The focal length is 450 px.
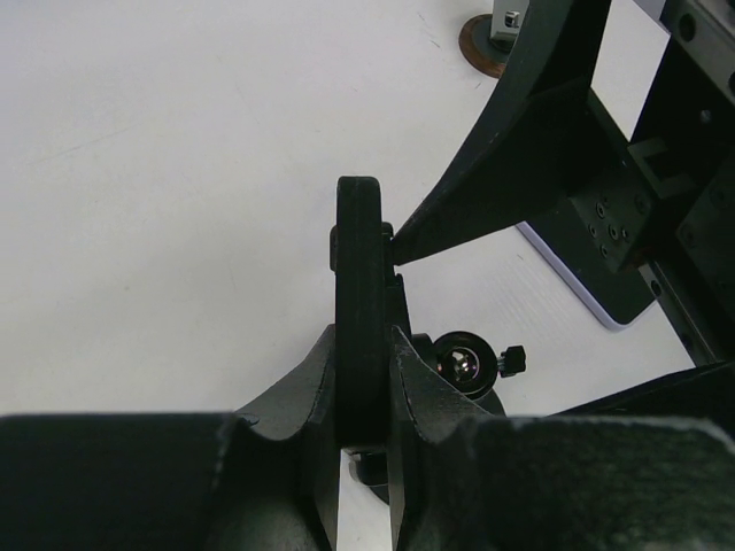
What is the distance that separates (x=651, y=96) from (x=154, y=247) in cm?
33.9

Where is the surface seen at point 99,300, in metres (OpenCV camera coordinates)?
(-0.202, 0.013, 0.334)

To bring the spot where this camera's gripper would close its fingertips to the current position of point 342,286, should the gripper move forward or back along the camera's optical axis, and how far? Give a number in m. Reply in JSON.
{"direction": "back", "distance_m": 0.037}

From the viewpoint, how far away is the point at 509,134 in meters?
0.145

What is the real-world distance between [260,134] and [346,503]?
31.6 cm

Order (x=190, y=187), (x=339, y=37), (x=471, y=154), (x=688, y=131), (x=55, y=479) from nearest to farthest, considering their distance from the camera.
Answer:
1. (x=55, y=479)
2. (x=688, y=131)
3. (x=471, y=154)
4. (x=190, y=187)
5. (x=339, y=37)

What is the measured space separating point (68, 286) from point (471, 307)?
31.4cm

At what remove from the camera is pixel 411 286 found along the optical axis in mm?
376

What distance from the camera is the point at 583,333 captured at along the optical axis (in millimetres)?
382

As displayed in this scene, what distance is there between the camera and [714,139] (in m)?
0.121

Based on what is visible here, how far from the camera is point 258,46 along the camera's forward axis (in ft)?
1.477

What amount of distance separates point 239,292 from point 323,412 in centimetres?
29.1

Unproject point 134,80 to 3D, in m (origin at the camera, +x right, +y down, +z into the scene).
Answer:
(-0.217, -0.187, 0.412)

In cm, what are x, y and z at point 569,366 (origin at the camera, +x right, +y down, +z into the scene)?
(16.4, 6.9, 36.9)

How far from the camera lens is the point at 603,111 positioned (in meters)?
0.147

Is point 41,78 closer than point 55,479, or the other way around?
point 55,479

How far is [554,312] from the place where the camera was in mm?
385

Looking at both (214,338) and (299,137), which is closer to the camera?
(214,338)

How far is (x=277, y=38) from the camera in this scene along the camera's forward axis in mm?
458

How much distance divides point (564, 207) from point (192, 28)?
40.4 cm

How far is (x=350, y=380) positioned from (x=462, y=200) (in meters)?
0.092

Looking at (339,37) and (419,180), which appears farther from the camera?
(339,37)

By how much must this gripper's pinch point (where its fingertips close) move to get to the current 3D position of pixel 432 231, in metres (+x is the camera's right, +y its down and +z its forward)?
(0.026, -0.037, 0.029)

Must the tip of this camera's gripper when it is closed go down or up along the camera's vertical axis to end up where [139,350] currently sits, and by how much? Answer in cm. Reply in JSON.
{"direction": "down", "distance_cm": 3.2}

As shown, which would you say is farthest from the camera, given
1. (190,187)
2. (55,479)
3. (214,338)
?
(190,187)

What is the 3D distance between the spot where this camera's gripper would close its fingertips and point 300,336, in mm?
205

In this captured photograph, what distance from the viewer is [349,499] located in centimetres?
30.8
